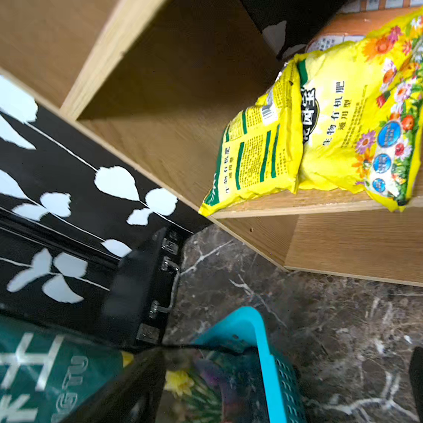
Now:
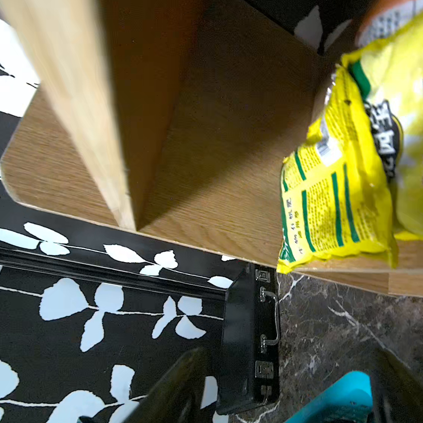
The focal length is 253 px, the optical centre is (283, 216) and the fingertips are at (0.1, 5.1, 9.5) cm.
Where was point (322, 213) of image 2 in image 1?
[253, 159]
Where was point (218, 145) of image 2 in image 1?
[177, 86]
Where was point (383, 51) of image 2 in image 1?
[320, 57]
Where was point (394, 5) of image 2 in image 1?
[332, 34]
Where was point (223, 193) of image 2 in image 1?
[169, 127]
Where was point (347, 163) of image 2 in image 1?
[280, 124]
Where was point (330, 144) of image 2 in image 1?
[272, 109]
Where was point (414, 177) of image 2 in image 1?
[319, 140]
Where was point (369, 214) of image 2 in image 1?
[286, 158]
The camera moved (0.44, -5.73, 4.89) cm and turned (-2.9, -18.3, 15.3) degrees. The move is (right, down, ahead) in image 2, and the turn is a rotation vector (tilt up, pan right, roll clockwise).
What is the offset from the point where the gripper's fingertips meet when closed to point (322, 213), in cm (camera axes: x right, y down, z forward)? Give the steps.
In image 1: (253, 159)
Lens distortion: small, but non-square pixels can throw off triangulation
Depth ≈ 17.2 cm
Right of the camera = (x − centre x) × depth / focal length = (322 − 283) × 17.2 / 253 = 2.7 cm
Down from the camera = (y − centre y) × depth / focal length = (213 − 216) × 17.2 / 253 = -0.2 cm
From the fingertips = (right, down, depth) − fingertips = (2.7, -0.2, 17.2) − (0.1, 5.1, 9.5) = (2.6, -5.3, 7.7) cm
Between the fingers? no
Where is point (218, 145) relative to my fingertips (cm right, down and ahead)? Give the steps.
In image 1: (177, 86)
Lens distortion: small, but non-square pixels can throw off triangulation
Depth ≈ 24.0 cm
Right of the camera ≈ -6.2 cm
Down from the camera ≈ -6.3 cm
From the fingertips = (right, down, depth) − fingertips = (-6.2, -6.3, 24.0) − (0.1, 5.1, 9.5) = (-6.3, -11.4, 14.5) cm
Between the fingers? no
